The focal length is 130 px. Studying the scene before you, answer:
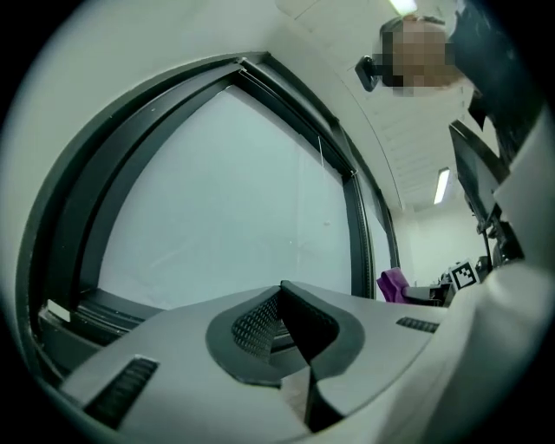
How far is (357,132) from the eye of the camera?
1389 millimetres

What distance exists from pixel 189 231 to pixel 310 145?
671 mm

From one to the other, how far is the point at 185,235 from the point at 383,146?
7.729ft

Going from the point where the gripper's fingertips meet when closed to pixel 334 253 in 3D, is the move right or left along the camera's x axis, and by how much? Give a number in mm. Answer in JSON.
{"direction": "right", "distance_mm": 212}

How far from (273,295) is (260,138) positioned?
0.452 m

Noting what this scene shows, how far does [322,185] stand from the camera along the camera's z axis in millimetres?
577

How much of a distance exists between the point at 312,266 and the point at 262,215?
8.92 inches

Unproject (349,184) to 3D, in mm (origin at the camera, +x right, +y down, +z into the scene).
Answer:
(433, -227, 732)

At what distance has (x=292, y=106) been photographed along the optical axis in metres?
0.460

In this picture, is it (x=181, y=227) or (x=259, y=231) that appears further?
(x=259, y=231)

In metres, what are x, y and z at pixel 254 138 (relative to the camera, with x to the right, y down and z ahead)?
(-0.079, -0.264, 0.372)

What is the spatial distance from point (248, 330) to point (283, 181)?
1.291 ft

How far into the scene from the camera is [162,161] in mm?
192

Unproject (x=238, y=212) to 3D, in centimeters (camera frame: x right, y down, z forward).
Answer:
(-9.0, -1.8, 28.3)

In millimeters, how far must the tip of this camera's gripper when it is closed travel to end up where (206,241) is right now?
186

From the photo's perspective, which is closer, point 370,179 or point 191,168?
point 191,168

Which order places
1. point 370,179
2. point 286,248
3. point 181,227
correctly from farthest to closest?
1. point 370,179
2. point 286,248
3. point 181,227

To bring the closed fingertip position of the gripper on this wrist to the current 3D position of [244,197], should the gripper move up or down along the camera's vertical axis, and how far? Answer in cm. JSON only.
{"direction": "up", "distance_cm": 11.0}

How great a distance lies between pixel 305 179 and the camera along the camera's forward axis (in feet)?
1.624

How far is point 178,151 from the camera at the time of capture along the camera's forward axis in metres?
0.216

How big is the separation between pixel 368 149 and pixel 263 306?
7.411 feet

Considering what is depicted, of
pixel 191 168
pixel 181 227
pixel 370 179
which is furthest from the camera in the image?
pixel 370 179

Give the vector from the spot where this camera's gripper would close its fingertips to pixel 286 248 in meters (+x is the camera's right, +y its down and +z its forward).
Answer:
(0.011, 0.020, 0.236)

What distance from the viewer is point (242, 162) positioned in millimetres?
321

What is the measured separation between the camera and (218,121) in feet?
0.972

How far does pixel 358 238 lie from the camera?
59.1 cm

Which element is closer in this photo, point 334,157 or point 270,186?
point 270,186
